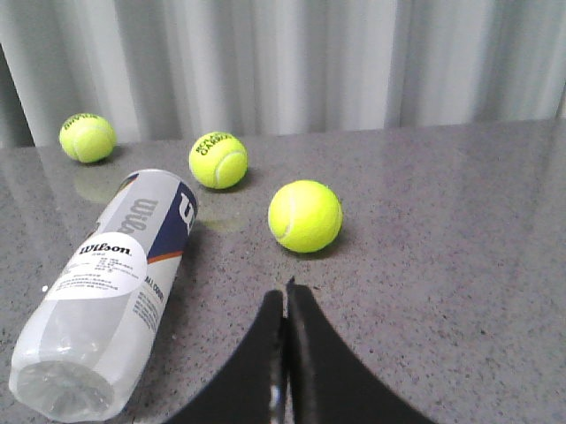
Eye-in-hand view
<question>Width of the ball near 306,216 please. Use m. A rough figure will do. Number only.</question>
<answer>0.07</answer>
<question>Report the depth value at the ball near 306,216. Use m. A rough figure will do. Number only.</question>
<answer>0.36</answer>
